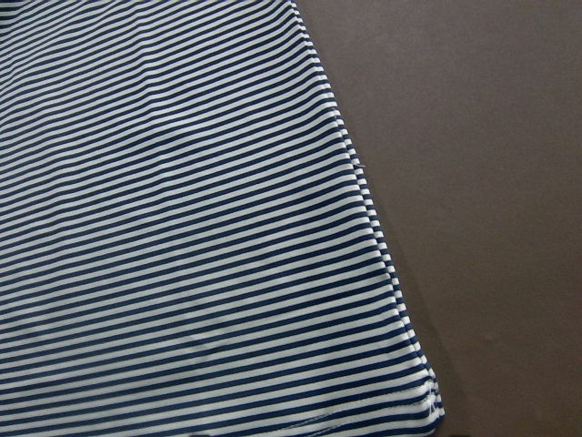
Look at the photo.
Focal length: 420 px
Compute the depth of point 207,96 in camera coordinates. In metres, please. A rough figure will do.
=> Looks like 0.27 m.
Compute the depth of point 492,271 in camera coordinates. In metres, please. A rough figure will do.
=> Looks like 0.21 m.
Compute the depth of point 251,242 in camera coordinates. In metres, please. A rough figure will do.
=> Looks like 0.24 m.
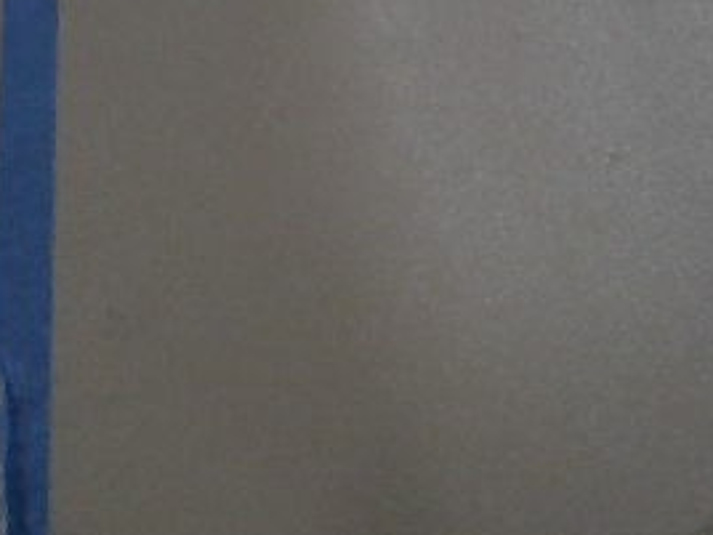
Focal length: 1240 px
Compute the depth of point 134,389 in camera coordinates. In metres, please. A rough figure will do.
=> Looks like 0.19 m.
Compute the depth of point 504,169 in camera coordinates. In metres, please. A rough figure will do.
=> Looks like 0.21 m.
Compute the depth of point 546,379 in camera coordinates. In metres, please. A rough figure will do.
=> Looks like 0.19 m.
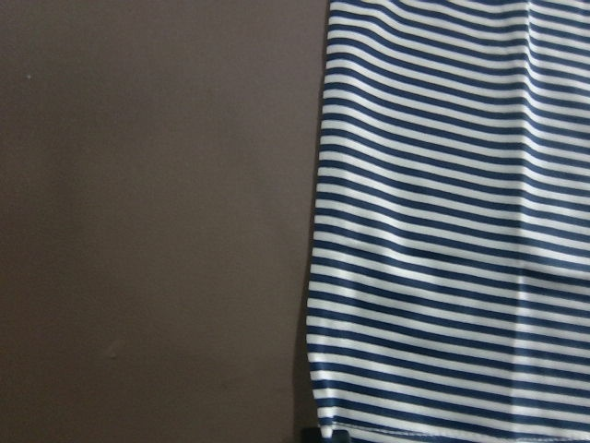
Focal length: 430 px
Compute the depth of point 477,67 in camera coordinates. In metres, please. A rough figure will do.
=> Looks like 0.19 m.
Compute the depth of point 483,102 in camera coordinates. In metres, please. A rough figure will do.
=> Looks like 0.19 m.
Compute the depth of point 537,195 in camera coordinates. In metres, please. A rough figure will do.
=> Looks like 0.19 m.
